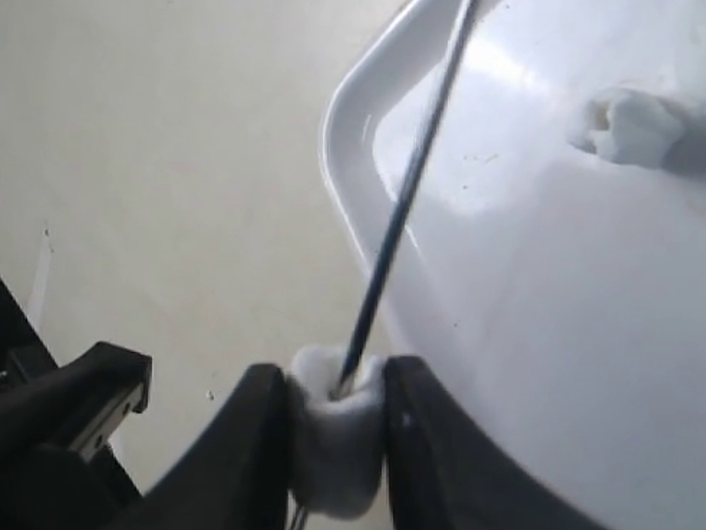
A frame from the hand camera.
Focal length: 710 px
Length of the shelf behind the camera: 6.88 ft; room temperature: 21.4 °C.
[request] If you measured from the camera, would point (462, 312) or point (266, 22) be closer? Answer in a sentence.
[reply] Point (462, 312) is nearer.
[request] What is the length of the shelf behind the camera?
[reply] The shelf behind the camera is 6.88 ft long.
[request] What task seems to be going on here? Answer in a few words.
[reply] Putting soft white pieces on a skewer
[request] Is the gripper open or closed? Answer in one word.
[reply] Closed
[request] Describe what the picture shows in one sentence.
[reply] A dark gripper holds a soft white piece with a thin metal rod through it, beside a white tray with another white piece on it, on a pale surface.
